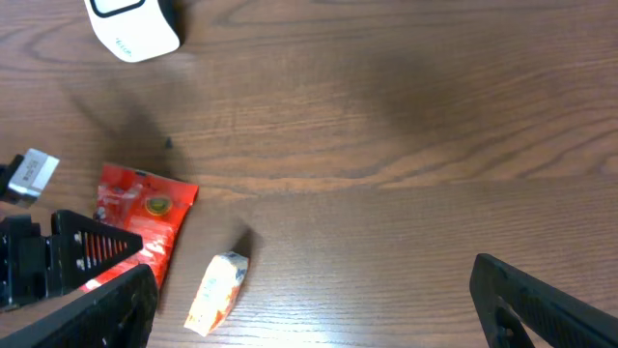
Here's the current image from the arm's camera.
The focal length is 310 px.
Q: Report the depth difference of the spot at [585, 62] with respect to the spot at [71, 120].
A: -89 millimeters
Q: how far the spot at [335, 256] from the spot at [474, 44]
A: 293 millimeters
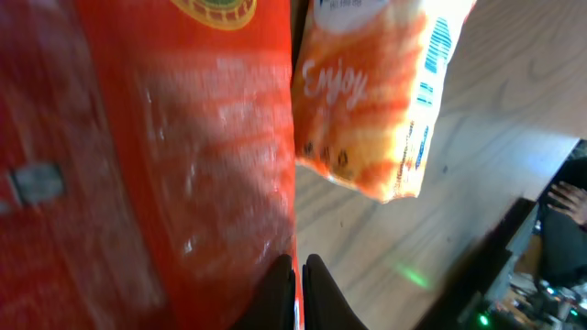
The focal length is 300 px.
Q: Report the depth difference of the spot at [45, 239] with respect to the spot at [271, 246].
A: -27 millimeters
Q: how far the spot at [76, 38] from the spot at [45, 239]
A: 46 millimeters
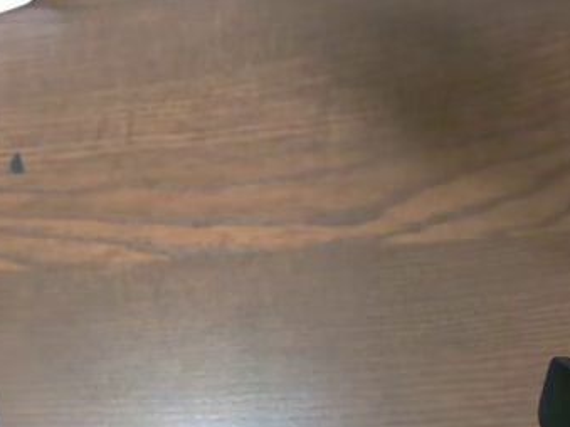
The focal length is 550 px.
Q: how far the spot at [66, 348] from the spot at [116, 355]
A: 36 millimeters
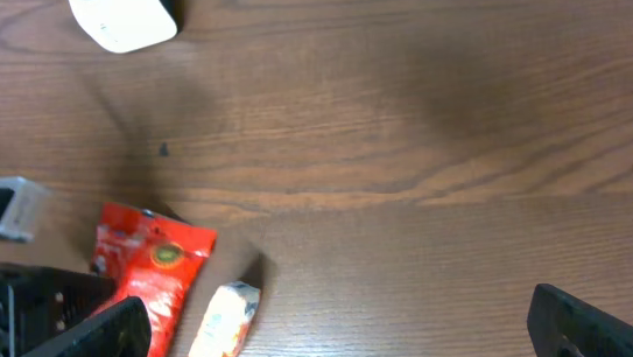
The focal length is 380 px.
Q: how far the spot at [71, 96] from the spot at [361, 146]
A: 341 millimeters
